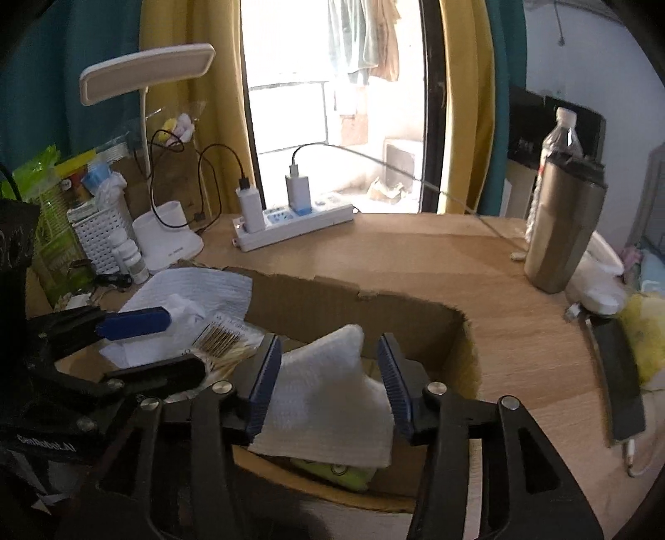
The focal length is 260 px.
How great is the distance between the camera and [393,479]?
12.2 centimetres

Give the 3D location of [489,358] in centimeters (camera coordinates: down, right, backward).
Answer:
(7.8, 14.4, -18.7)

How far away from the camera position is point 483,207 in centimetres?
88.3

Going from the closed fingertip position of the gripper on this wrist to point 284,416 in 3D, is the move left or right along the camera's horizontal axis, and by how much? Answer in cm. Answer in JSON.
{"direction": "left", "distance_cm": 2.6}

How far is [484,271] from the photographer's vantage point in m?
0.28

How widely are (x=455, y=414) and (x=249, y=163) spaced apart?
1.849ft

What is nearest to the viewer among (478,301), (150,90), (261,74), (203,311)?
(203,311)

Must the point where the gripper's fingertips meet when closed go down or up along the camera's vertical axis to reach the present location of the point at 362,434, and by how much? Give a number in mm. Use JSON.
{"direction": "down", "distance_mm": 50}

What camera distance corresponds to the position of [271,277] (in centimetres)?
19.3

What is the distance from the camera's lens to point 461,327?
0.15 m

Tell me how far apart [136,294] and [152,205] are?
0.710ft

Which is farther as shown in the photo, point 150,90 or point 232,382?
point 150,90

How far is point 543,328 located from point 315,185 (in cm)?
212.1

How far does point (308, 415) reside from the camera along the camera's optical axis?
12.3 cm

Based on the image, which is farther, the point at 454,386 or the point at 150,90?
the point at 150,90

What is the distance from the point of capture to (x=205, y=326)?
0.20 meters

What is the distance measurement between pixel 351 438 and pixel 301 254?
256 millimetres

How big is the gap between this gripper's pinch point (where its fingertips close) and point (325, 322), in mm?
69

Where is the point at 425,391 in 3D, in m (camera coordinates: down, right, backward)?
(0.040, 0.032, -0.074)

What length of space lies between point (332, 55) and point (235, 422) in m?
1.80

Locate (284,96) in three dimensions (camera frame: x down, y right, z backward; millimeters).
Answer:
(-1314, -329, -1576)

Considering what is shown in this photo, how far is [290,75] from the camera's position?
54.80 inches

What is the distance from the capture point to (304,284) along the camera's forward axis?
18.5 centimetres

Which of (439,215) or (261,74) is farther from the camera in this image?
(261,74)

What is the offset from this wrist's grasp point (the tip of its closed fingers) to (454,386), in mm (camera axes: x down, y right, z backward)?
(37, 79, -9)

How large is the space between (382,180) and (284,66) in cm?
123.2

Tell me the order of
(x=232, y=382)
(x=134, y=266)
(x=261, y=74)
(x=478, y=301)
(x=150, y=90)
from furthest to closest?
(x=261, y=74), (x=150, y=90), (x=134, y=266), (x=478, y=301), (x=232, y=382)
